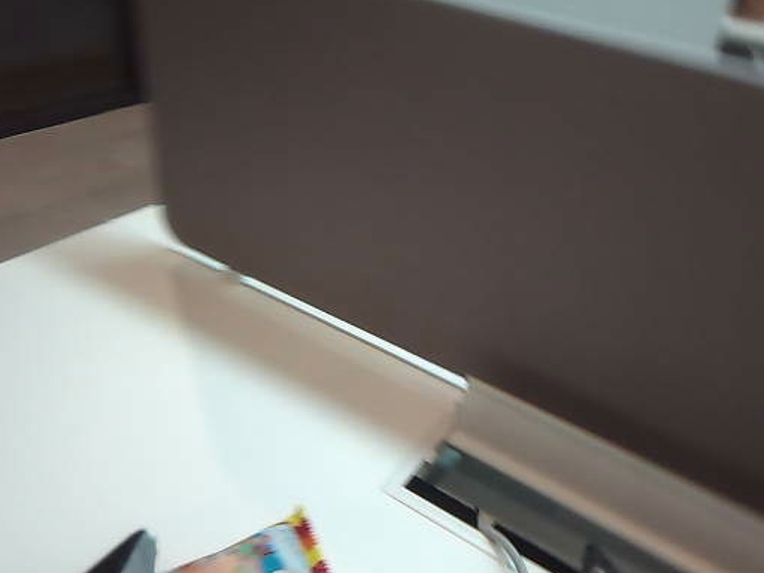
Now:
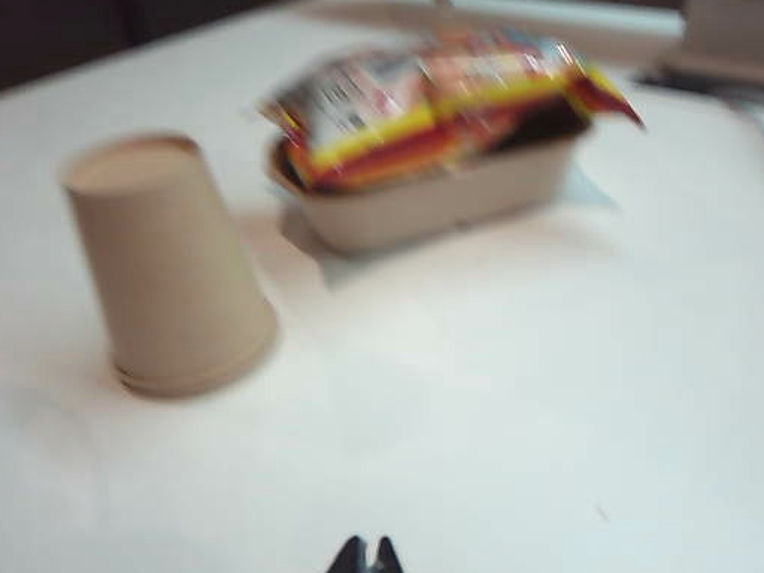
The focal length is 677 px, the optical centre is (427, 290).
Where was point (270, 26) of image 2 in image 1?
[27, 285]
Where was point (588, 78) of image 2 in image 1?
out of view
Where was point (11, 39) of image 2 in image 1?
out of view
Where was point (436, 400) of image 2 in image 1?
out of view
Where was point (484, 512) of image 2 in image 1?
out of view
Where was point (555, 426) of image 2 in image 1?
out of view
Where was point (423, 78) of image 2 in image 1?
out of view
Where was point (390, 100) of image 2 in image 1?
out of view
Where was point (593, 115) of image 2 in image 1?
out of view
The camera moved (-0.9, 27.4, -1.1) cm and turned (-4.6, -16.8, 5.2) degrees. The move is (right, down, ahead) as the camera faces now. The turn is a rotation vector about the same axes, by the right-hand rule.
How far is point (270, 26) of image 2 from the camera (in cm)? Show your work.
Same point in image 1: (27, 285)
Lens distortion: small
With the camera's turn undone = (27, 285) rotated by (4.6, 16.8, -5.2) degrees = (259, 258)
Parallax in y = 258 - 26 = 232 px
Pixels from centre = 258 - 290 = -32 px
Depth = (focal length * move down - pixels from centre * move ahead) / parallax = (677 * 27.4 - (-32) * (-1.1)) / 232 = (18549.8 - 35.2) / 232 = 18514.6 / 232 = 79.8 cm
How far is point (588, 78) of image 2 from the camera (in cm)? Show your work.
Same point in image 1: out of view, so can't triangulate
Depth by eye ≈ 33.0 cm
